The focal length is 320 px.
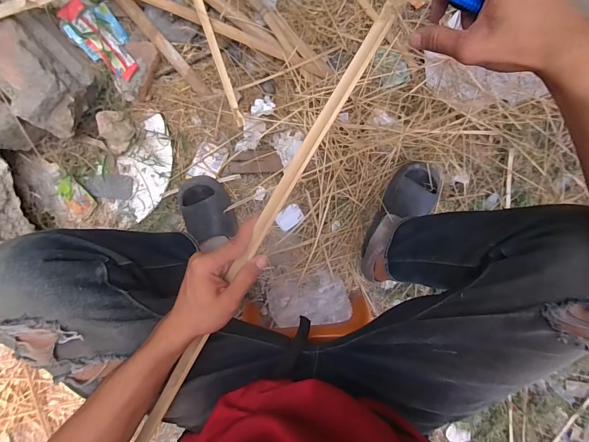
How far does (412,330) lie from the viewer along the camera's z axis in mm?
436

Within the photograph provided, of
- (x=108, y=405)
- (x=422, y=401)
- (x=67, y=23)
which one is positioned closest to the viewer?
(x=108, y=405)

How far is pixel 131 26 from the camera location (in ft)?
2.457

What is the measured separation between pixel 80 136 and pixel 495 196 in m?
0.994

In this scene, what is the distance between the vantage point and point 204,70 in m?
0.763

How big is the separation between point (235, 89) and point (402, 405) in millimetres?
705

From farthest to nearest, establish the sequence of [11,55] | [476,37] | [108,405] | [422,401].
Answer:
[11,55], [422,401], [108,405], [476,37]

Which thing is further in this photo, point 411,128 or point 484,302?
point 411,128

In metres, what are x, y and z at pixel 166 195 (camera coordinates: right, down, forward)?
(-0.317, -0.063, 0.790)

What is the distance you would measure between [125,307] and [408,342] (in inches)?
14.53

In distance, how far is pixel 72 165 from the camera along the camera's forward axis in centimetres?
76.7

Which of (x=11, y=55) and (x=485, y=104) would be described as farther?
(x=485, y=104)

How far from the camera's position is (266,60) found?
76.4cm

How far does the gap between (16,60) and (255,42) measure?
0.473m

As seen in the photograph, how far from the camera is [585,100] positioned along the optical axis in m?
0.251

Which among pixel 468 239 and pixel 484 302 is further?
pixel 468 239

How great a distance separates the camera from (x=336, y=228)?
79.7cm

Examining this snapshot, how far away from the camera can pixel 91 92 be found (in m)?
0.718

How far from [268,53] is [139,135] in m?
0.363

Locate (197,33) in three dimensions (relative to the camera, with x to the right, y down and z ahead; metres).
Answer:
(-0.226, -0.437, 0.744)

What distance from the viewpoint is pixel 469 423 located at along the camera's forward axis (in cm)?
82.1

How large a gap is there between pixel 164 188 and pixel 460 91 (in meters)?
0.744

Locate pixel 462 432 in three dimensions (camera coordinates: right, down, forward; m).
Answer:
(0.435, 0.547, 0.828)
